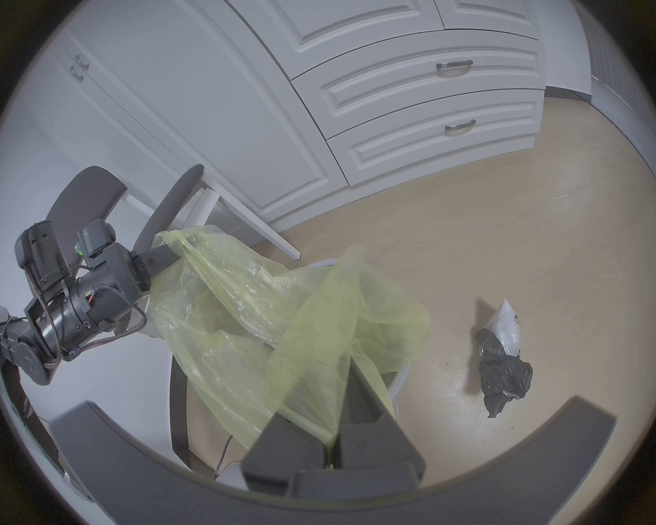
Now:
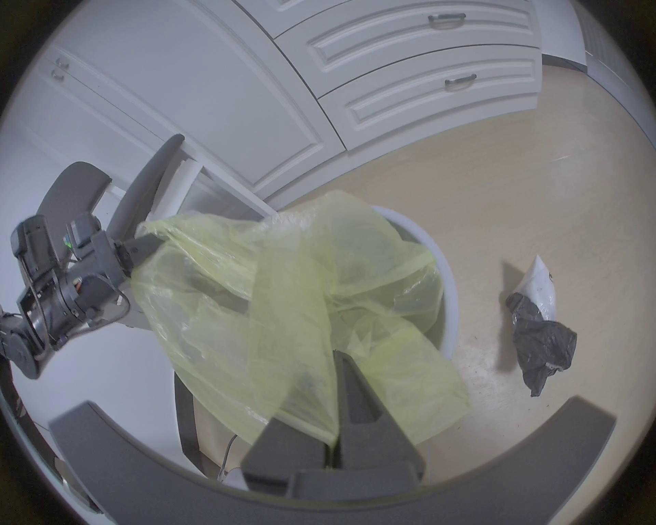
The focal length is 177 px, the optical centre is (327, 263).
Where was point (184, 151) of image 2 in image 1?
[203, 180]
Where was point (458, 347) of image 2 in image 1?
[431, 371]
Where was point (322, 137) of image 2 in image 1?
[328, 173]
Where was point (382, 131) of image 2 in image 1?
[382, 170]
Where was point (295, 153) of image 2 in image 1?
[302, 185]
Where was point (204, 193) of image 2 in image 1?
[216, 211]
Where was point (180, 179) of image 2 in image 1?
[199, 208]
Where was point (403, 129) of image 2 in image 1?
[402, 169]
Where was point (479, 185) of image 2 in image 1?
[464, 227]
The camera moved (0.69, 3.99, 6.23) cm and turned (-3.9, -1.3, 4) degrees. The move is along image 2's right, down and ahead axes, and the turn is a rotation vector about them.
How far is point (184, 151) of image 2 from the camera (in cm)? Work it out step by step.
Match in image 1: (203, 180)
Lens distortion: too large to triangulate
Depth by eye ≈ 26.1 cm
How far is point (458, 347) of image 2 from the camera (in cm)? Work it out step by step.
Match in image 1: (431, 371)
Lens distortion: too large to triangulate
Depth by eye ≈ 26.4 cm
